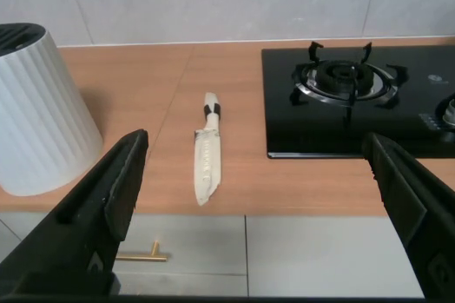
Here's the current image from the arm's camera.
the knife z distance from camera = 42 cm
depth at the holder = 34 cm
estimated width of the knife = 4 cm
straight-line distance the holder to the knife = 24 cm
